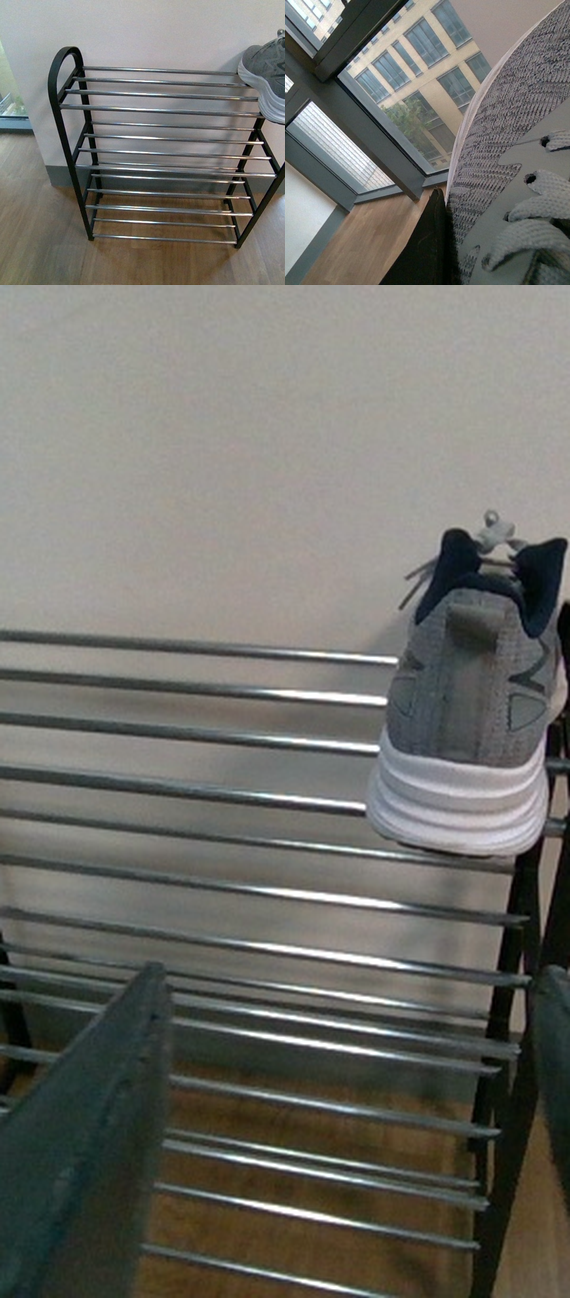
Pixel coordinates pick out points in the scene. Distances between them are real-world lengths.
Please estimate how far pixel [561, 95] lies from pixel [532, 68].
1.9 cm
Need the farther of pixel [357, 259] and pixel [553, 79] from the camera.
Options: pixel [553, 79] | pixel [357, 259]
pixel [357, 259]
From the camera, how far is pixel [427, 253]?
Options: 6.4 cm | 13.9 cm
6.4 cm
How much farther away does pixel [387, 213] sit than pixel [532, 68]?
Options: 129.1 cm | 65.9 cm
129.1 cm
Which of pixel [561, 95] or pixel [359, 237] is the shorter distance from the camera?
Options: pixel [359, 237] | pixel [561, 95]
pixel [561, 95]
